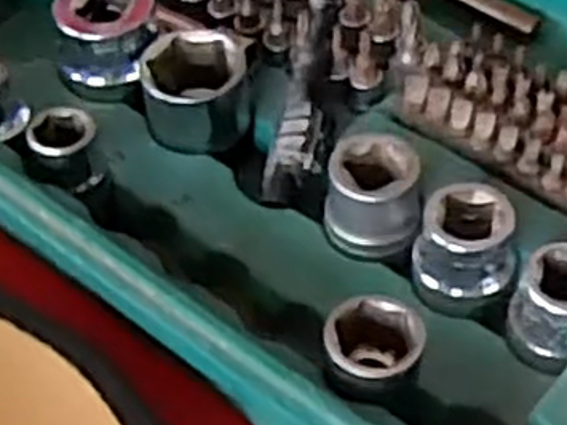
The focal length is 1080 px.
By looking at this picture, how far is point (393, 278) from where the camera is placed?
0.966 ft

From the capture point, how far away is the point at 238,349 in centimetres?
25.5

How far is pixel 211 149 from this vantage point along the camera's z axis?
33.1cm

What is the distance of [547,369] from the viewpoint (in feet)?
0.897

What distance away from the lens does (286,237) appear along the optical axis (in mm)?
308

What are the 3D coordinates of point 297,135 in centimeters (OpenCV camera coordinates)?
(0.4, -2.3, 31.8)

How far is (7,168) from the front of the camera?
11.63 inches

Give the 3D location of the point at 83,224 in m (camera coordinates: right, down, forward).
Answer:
(-0.051, 0.003, 0.281)

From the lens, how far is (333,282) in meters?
0.296

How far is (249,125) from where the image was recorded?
13.39 inches

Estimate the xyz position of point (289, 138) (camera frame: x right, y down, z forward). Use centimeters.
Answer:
(0.2, -2.2, 31.8)

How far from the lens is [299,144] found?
1.041 feet
